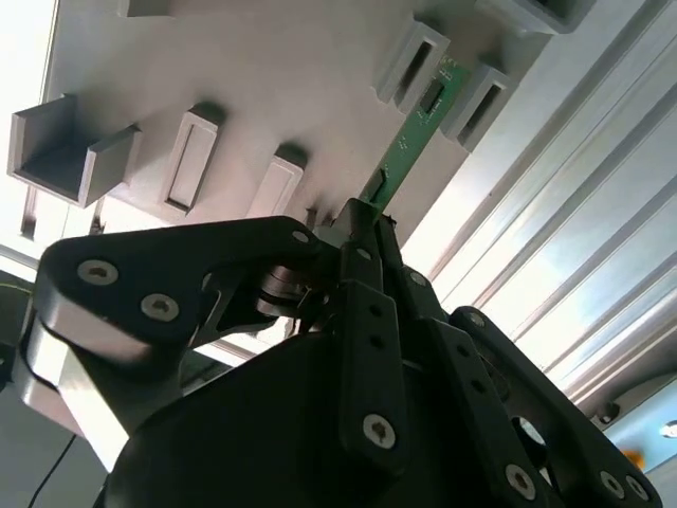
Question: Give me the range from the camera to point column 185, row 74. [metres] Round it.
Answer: 0.21

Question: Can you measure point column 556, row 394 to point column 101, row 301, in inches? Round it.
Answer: 4

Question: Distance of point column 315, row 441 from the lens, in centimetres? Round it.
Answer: 7

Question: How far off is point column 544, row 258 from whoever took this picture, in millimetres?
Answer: 255

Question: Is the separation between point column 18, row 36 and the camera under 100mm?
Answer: nope

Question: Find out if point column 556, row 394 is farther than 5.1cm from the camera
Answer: yep

